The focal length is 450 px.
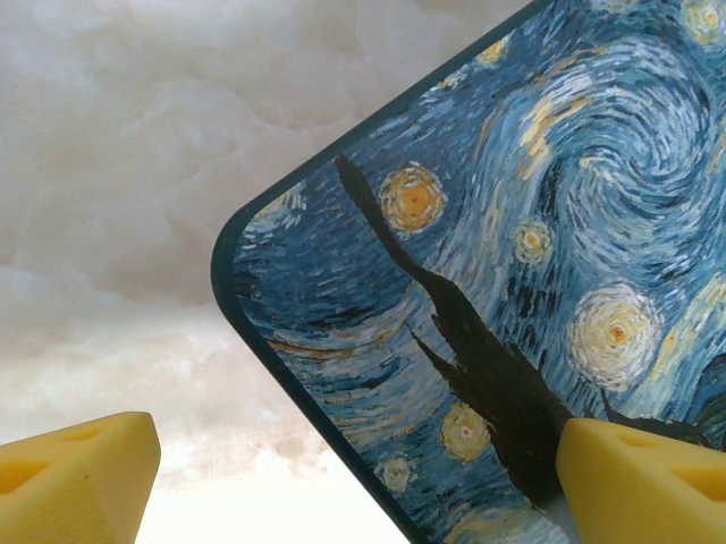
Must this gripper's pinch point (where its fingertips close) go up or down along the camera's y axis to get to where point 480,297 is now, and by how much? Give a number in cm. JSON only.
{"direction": "up", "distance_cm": 2.9}

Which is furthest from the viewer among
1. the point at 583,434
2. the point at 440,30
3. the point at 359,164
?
the point at 440,30

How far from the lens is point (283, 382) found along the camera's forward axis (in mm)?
108

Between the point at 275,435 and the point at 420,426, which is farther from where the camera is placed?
the point at 275,435

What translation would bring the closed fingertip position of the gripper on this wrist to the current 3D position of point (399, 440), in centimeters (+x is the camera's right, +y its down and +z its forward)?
(1.0, 0.7, 1.9)

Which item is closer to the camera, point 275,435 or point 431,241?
point 431,241

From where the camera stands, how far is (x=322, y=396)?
10.8 cm

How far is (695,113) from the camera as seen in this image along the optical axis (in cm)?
13.3

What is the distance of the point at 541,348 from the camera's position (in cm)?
12.2

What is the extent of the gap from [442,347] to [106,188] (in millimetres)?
111

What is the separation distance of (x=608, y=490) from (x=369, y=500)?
0.098m

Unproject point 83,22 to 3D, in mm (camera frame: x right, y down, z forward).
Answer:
(-83, -78, 135)

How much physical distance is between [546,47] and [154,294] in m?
0.136

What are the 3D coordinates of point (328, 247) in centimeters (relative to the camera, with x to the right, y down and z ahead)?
(-0.7, -0.7, 10.9)

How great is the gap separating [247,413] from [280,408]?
0.011 meters

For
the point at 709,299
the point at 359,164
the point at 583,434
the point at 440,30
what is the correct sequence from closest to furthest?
the point at 583,434 < the point at 359,164 < the point at 709,299 < the point at 440,30

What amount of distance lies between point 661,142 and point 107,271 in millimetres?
172

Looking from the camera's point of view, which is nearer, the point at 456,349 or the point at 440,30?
the point at 456,349

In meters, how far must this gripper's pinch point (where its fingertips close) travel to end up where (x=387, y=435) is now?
0.021

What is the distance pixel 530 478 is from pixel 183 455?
0.345ft

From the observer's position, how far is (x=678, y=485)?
0.065 meters

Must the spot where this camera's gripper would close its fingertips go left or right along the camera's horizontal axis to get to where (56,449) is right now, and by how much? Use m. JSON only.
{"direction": "left", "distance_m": 0.051}

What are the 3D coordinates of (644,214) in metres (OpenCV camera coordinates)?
(0.085, -0.018, 0.130)

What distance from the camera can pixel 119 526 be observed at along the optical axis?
3.18 inches

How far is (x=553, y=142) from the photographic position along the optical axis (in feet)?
0.401

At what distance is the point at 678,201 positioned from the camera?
13.2 cm

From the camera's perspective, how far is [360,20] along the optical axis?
6.08 inches
